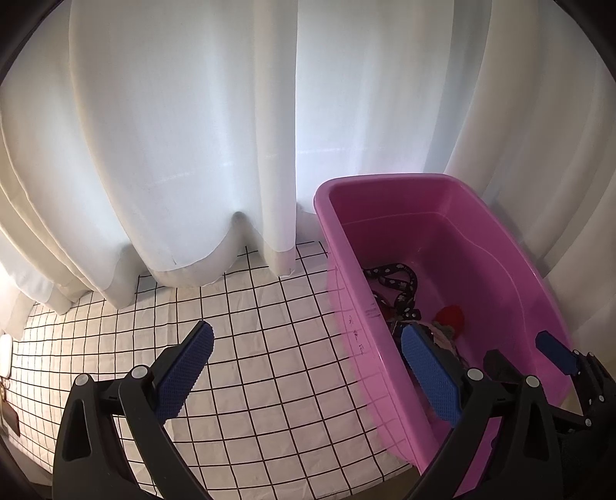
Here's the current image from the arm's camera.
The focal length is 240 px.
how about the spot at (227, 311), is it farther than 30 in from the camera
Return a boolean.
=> false
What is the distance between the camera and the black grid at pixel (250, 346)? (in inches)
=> From the viewpoint of this photo, the black grid at pixel (250, 346) is 12.7 in away.
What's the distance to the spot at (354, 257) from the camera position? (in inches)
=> The spot at (354, 257) is at a depth of 7.8 in.
